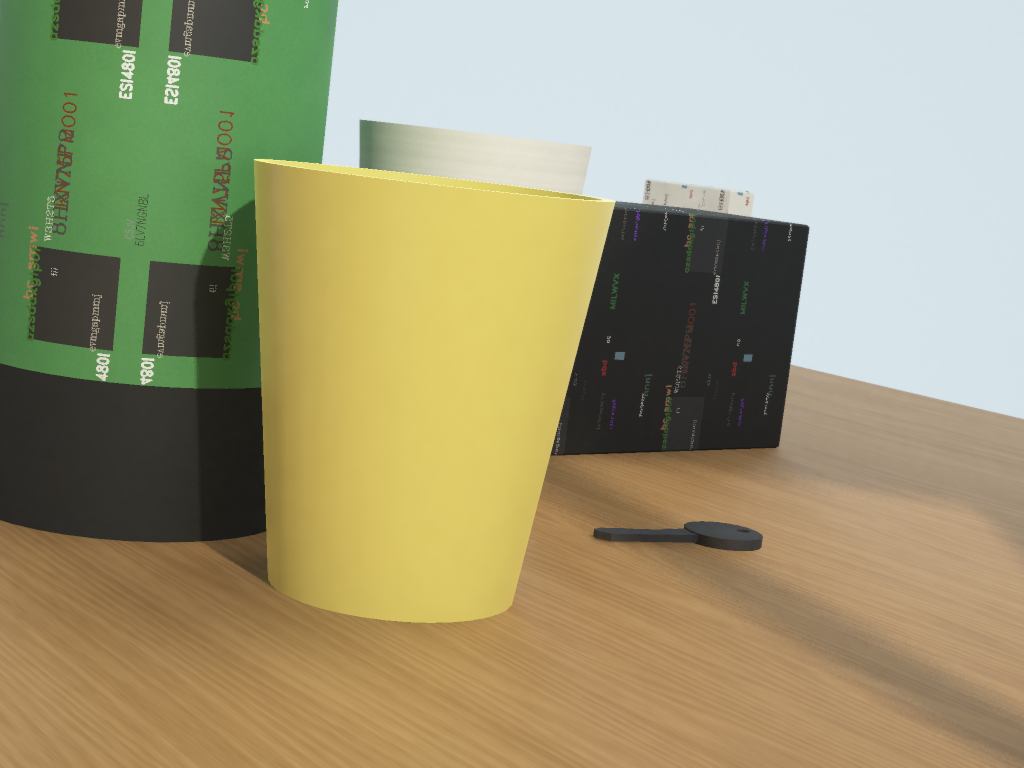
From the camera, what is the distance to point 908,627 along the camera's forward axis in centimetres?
43.9

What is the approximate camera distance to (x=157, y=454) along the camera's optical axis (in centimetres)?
43.2

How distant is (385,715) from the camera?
327mm

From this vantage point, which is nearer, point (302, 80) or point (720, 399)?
point (302, 80)

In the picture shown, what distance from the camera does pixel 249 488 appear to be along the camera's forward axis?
451 millimetres

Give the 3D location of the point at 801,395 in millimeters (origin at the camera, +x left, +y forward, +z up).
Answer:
(-150, 891, -6)

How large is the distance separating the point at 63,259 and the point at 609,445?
270 mm

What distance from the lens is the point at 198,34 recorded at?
1.372 ft

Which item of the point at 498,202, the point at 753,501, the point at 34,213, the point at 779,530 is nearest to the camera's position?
the point at 498,202

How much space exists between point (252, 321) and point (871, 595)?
7.20 inches

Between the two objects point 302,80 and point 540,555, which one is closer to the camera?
point 302,80

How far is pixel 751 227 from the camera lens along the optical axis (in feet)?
2.208

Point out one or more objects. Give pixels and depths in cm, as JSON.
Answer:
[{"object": "key", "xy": [691, 534], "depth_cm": 50.7}]

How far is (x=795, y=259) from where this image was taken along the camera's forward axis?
0.693 m

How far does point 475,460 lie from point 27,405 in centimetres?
12.4

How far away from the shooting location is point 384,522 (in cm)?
38.4

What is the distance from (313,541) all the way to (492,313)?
68 mm

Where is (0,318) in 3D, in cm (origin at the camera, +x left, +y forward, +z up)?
(13.0, 43.6, 1.7)
